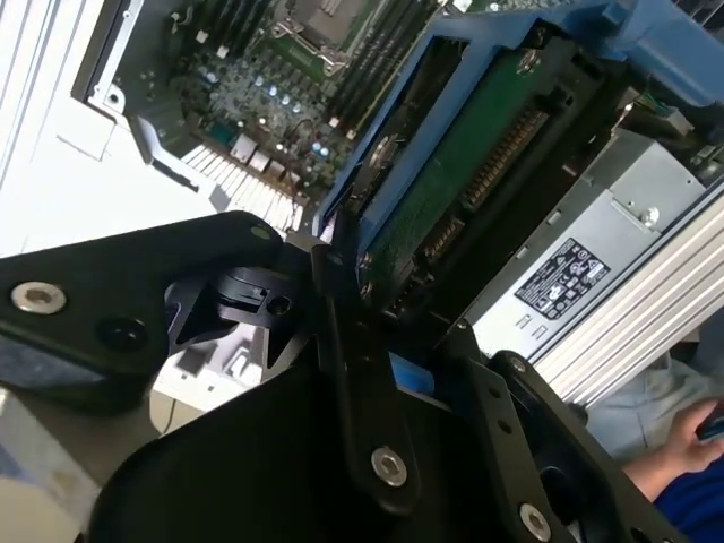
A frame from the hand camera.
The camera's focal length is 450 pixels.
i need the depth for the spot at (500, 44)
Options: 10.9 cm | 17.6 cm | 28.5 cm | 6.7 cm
10.9 cm
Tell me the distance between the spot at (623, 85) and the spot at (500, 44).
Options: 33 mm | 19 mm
33 mm
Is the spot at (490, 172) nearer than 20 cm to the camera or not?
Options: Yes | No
Yes
